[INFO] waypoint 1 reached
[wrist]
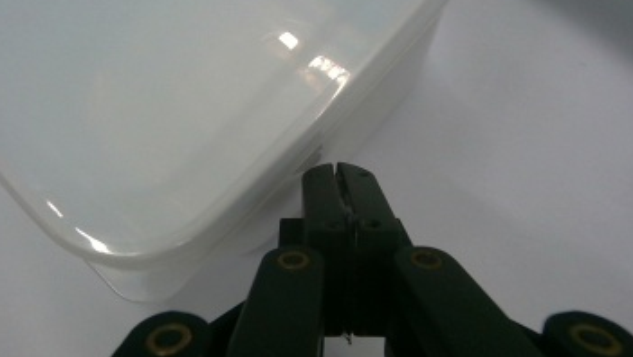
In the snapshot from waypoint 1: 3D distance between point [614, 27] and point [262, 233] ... 14.7 cm
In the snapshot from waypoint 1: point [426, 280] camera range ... 6.8 cm
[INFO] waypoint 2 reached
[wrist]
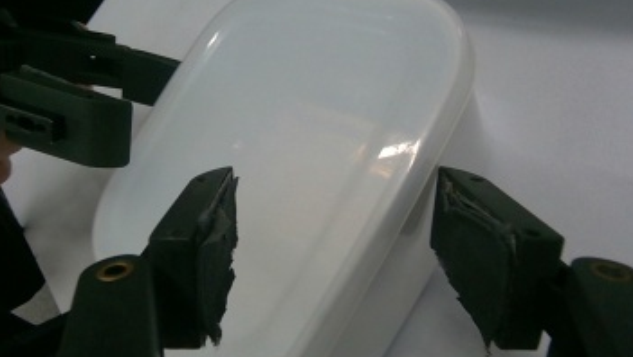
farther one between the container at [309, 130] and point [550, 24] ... Point [550, 24]
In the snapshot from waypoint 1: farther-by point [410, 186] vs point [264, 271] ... 6.7 cm
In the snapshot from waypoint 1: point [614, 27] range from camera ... 14.2 cm
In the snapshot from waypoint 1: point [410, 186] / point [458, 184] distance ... 1.6 cm
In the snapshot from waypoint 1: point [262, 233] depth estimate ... 14.7 cm
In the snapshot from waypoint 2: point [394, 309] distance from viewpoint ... 14.5 cm
